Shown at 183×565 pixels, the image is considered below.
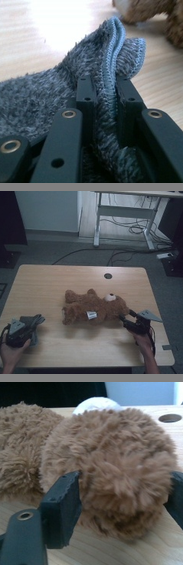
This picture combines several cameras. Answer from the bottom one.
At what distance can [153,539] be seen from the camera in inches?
5.96

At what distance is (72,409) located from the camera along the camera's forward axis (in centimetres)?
57.7

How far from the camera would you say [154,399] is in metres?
1.588

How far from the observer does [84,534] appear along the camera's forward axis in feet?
0.582

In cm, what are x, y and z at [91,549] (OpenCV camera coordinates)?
(0.1, 7.4, 16.1)

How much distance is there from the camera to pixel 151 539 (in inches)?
5.99

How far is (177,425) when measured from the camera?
31.2cm

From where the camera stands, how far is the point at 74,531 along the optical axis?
0.183 metres

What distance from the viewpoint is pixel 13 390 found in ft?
3.836

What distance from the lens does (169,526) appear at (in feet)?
0.513

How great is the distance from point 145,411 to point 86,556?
0.372 metres

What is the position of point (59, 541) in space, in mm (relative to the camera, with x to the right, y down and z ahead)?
(-12, 27, 66)

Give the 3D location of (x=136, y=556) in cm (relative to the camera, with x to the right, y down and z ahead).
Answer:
(4.0, 7.5, 14.4)
